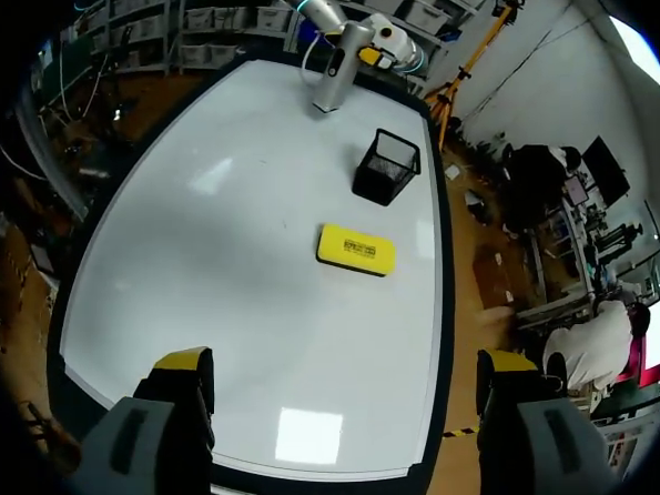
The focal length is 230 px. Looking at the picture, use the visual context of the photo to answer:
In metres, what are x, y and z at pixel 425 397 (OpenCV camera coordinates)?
(0.139, 0.225, 0.275)

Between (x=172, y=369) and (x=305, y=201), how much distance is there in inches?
12.48

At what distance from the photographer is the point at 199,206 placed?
1.002ft

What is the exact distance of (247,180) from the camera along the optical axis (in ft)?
1.14

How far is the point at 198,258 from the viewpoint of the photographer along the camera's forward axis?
0.28 metres

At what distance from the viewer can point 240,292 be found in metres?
0.28

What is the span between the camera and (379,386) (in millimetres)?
270

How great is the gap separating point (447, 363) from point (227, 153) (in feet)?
1.66

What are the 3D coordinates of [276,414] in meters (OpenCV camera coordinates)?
(-0.068, 0.200, 0.224)

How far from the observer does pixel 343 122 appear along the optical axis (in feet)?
1.55

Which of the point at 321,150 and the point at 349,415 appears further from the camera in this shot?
the point at 321,150

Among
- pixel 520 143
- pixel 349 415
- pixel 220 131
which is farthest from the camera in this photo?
pixel 520 143

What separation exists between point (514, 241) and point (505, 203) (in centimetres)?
40.3

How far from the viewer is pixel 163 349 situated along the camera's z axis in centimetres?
21.7

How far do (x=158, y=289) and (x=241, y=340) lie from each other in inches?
5.21

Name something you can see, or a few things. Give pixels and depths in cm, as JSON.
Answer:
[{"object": "eraser", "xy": [356, 249], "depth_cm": 31.8}]

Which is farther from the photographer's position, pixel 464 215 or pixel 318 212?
pixel 464 215

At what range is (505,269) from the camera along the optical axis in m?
1.22
